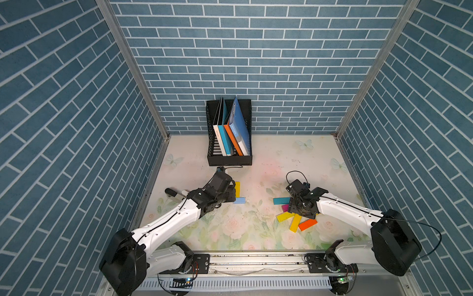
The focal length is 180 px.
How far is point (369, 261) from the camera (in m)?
0.524
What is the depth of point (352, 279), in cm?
71.1
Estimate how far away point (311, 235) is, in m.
0.834
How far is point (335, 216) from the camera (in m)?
0.567
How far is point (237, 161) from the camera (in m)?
1.045
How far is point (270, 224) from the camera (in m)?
0.862
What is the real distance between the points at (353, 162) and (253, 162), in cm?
63.1
